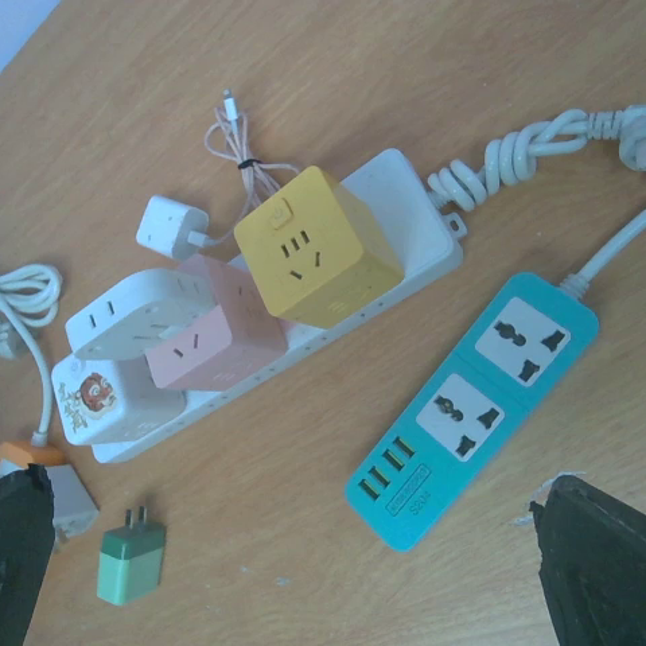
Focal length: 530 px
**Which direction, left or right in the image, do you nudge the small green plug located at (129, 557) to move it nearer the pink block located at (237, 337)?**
right

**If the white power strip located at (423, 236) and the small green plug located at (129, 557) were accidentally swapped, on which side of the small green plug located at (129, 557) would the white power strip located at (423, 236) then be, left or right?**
left

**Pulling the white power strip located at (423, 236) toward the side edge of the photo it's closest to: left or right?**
right

